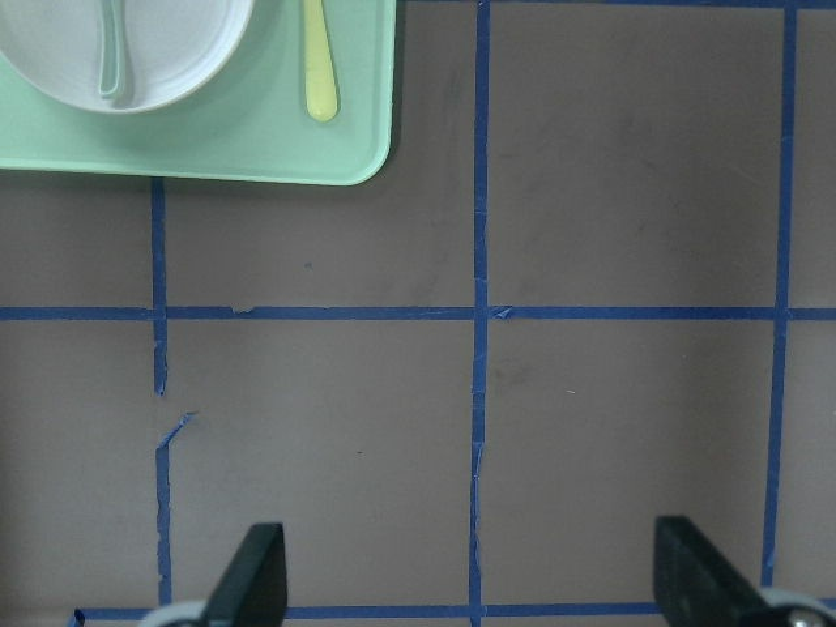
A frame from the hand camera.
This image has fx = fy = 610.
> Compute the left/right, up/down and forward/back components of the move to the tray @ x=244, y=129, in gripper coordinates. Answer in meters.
left: 0.145, up: 0.165, forward: 0.307
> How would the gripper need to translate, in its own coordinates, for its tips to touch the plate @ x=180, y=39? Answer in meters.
left: 0.190, up: 0.229, forward: 0.306
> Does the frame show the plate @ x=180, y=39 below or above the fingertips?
above
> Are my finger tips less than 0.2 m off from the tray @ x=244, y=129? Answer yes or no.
no
